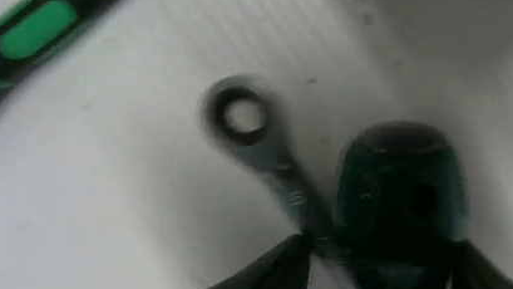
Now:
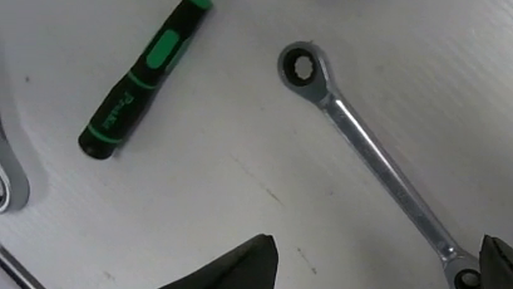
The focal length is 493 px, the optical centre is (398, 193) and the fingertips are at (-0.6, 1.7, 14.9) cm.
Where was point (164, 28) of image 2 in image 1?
out of view
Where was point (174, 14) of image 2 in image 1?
out of view
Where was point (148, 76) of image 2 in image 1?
[4, 69]
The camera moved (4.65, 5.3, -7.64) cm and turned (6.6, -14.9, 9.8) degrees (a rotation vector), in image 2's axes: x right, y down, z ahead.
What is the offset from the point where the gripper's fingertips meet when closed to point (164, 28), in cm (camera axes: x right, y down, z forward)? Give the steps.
Same point in image 1: out of view, so can't triangulate
Depth by eye: about 21.9 cm
Right of the camera = (x - centre x) * depth / focal length = (164 - 398) * 21.9 / 493 = -10.4 cm
Down from the camera = (y - centre y) * depth / focal length = (28 - 193) * 21.9 / 493 = -7.3 cm
From the fingertips = (right, down, depth) - fingertips = (-10.4, -7.3, 21.9) - (-0.6, 1.7, 14.9) = (-9.8, -9.0, 7.0) cm
Would closing now pinch that exact spot? no
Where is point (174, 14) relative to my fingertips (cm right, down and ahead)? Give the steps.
Same point in image 1: out of view, so can't triangulate
Depth by eye: about 21.8 cm
Right of the camera = (x - centre x) * depth / focal length = (174 - 398) * 21.8 / 493 = -9.9 cm
Down from the camera = (y - centre y) * depth / focal length = (14 - 193) * 21.8 / 493 = -7.9 cm
From the fingertips = (right, down, depth) - fingertips = (-9.9, -7.9, 21.8) - (-0.6, 1.7, 14.9) = (-9.3, -9.6, 6.9) cm
Would closing now pinch that exact spot? no
